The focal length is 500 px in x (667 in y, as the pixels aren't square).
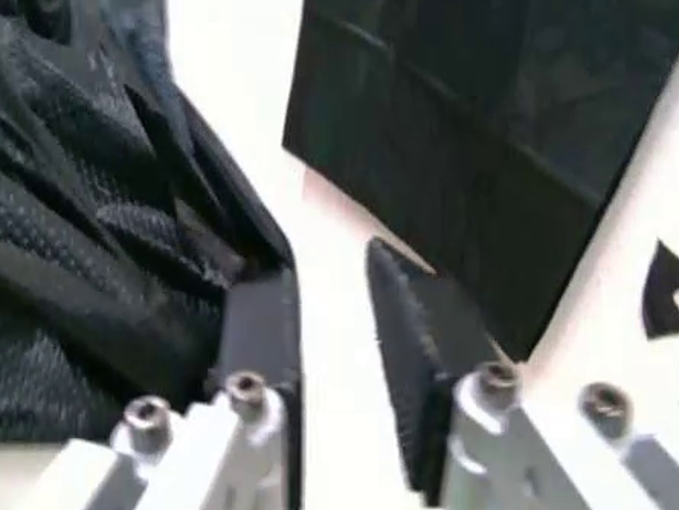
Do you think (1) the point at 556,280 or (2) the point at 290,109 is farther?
(2) the point at 290,109

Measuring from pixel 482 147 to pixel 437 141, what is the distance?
4.2 centimetres

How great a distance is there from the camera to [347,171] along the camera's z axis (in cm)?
51.7

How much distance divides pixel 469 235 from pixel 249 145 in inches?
13.37

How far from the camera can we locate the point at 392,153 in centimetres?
47.5

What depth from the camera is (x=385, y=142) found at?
0.479m

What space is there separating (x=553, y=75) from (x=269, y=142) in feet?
1.171

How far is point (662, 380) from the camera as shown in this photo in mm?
382

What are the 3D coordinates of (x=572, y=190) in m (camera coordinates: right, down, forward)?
(0.163, -0.034, 0.375)

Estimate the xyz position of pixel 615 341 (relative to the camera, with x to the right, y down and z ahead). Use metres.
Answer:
(0.205, 0.049, 0.399)

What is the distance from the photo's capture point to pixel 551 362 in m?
0.435

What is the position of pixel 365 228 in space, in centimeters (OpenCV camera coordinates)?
(2.6, -2.2, 54.9)

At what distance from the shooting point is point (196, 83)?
0.729 metres

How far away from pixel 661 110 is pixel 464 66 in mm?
133

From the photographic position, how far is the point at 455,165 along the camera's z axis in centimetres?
43.5

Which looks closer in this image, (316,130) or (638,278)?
(638,278)

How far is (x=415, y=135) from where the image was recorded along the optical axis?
454mm

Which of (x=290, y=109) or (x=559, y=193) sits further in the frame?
(x=290, y=109)

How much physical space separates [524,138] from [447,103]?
6.7cm

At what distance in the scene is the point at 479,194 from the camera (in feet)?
1.391

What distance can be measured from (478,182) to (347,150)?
0.463ft
